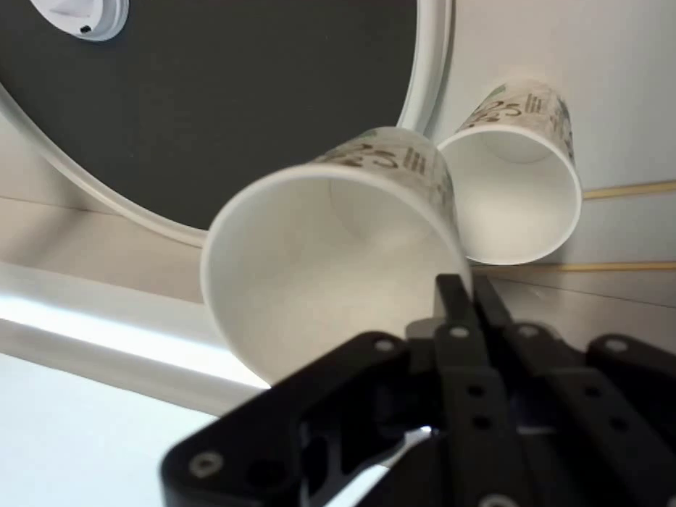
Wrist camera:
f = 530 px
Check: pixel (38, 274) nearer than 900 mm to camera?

Yes.

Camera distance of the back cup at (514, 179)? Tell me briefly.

Depth: 320 mm.

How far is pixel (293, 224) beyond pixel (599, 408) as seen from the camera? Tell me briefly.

Around 113 mm, I think.

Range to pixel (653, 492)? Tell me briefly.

Looks like 70 mm.

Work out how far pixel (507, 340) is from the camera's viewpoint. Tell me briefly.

Estimated at 126 mm.

